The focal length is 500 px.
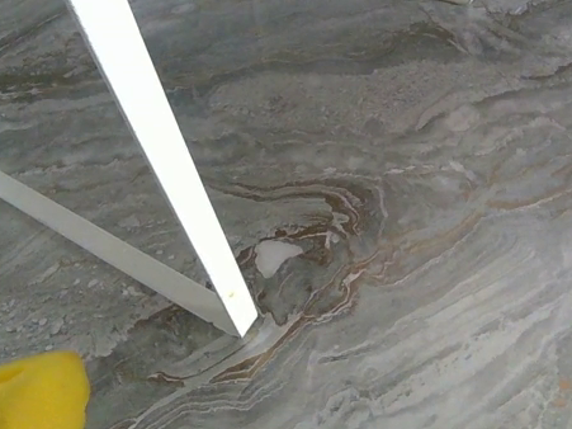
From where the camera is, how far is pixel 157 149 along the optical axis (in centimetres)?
12.3

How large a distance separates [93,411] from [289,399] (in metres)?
0.075

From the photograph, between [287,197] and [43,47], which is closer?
[287,197]

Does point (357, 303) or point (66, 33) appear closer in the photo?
point (357, 303)

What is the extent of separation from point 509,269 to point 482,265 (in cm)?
1.1

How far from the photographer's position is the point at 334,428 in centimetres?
18.3

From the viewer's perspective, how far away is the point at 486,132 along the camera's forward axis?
0.263 m

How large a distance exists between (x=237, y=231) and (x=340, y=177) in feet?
0.195

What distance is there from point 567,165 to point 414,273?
105 mm

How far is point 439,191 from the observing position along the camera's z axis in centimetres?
24.3

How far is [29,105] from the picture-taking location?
317mm

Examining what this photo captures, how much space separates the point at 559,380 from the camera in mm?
183

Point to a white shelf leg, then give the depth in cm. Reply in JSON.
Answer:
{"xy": [126, 99], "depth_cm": 10.9}

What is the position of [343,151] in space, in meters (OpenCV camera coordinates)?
(0.031, -0.034, 0.265)

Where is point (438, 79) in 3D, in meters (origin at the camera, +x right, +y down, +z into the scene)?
(0.093, -0.082, 0.294)

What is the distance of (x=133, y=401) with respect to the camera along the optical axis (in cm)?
19.7

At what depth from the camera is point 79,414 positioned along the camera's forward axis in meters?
0.096

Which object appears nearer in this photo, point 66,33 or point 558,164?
point 558,164
